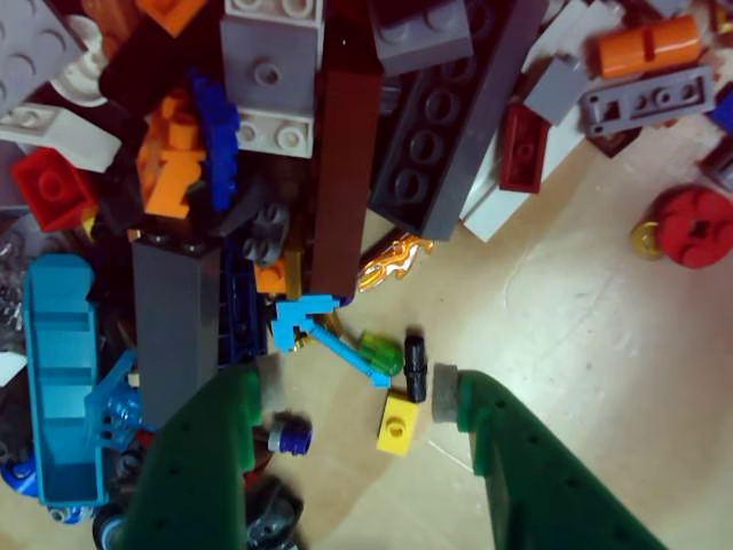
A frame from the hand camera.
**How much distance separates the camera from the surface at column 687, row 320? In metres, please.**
0.157 metres.

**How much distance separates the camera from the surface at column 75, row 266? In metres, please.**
0.143 metres.

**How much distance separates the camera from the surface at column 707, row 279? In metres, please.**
0.152 metres.

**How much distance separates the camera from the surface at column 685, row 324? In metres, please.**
0.157 metres.

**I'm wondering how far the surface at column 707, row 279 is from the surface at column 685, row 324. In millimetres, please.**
19 millimetres.

